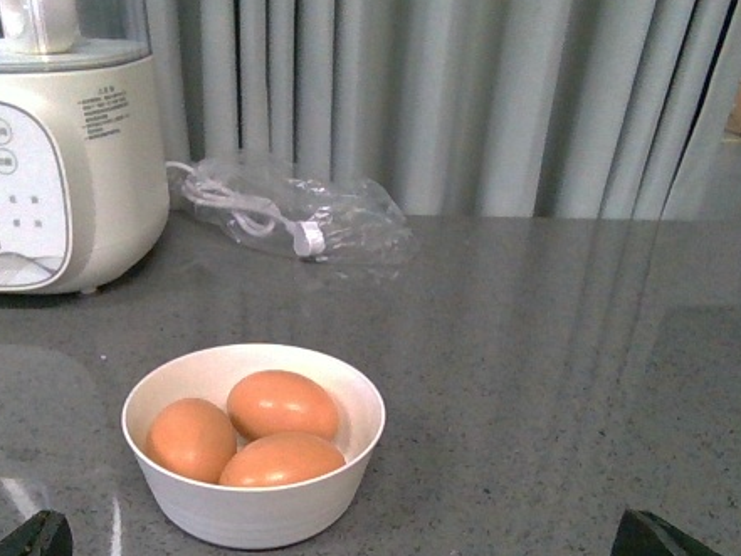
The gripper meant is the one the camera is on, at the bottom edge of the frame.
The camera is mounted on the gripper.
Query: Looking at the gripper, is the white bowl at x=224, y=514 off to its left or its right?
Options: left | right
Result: left
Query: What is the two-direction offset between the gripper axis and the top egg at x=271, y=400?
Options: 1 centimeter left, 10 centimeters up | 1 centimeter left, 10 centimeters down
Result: 1 centimeter left, 10 centimeters down
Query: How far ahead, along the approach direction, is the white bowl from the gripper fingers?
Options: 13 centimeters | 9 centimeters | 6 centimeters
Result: 13 centimeters
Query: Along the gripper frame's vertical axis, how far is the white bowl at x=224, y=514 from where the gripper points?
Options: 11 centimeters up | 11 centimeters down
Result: 11 centimeters down
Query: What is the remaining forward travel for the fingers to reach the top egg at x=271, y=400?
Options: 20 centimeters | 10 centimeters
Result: 20 centimeters
